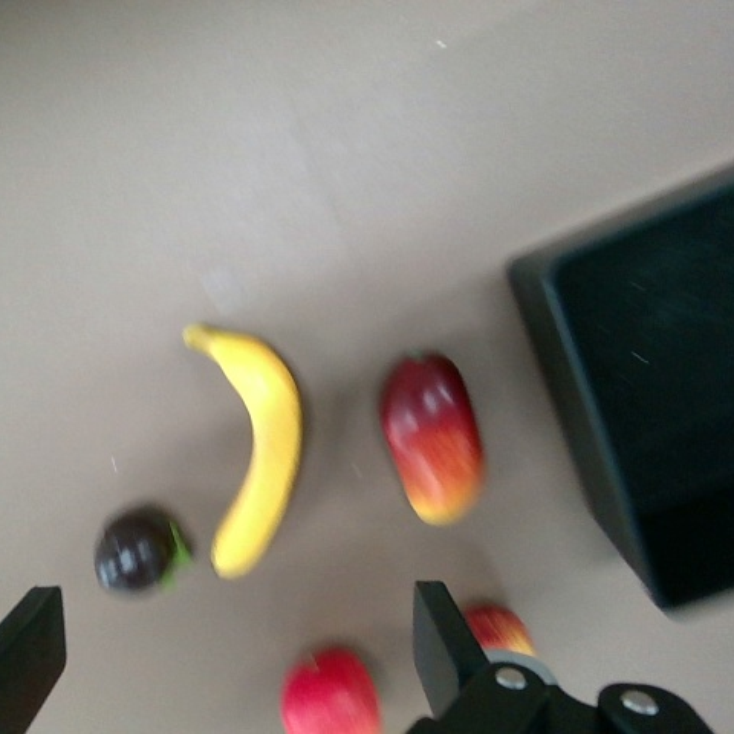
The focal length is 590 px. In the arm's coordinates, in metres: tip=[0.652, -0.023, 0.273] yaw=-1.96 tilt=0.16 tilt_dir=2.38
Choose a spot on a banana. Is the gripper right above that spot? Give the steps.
Banana: pixel (256, 370)
Going straight down, the gripper lands at: (286, 375)
Error right in the image ≈ -0.021 m
Error up in the image ≈ 0.006 m
Image right, in the arm's axes = (cos(yaw), sin(yaw)) = (cos(-1.96), sin(-1.96)) = (-0.379, -0.925)
Image up, in the arm's axes = (-sin(yaw), cos(yaw)) = (0.925, -0.379)
Move = error right × image right + error up × image up = -0.021 × (-0.379, -0.925) + 0.006 × (0.925, -0.379) = (0.014, 0.017) m
Goal = tip + move = (0.652, -0.023) + (0.014, 0.017) = (0.666, -0.006) m
Distance to move = √(0.014² + 0.017²) = 0.022 m
Lined up (within 0.02 m)? 0.022 ≥ 0.02, so no
